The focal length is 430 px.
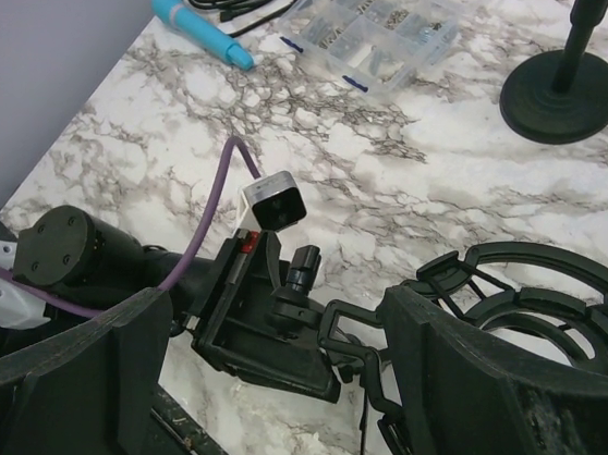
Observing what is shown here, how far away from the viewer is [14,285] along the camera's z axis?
306 mm

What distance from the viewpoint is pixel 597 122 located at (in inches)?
16.91

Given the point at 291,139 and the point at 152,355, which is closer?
the point at 152,355

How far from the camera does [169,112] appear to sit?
636 mm

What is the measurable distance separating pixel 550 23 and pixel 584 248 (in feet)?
0.895

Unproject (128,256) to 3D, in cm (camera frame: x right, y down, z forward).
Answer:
(-12.5, 2.1, 30.0)

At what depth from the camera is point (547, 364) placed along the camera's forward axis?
0.079 meters

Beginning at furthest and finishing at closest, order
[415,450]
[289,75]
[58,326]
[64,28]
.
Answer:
[64,28] → [289,75] → [58,326] → [415,450]

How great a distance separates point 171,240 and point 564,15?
53.7cm

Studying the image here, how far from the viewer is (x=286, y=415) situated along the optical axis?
426 mm

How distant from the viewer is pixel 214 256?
0.519m

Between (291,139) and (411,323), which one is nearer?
(411,323)

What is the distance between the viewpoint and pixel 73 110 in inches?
28.92

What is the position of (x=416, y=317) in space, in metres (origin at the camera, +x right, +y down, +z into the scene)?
(0.029, 0.023, 0.109)

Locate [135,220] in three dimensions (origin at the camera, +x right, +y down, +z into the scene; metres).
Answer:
(-0.231, -0.009, 0.580)

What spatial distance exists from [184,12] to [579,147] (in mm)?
563

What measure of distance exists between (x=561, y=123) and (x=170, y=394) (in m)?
0.506

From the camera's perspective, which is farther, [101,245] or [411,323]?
[101,245]

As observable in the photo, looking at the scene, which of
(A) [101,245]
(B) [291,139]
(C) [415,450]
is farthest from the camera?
(B) [291,139]

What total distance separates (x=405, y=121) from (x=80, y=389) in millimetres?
482

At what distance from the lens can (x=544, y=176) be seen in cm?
43.6

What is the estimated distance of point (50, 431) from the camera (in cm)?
7.3

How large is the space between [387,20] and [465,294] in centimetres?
37.2
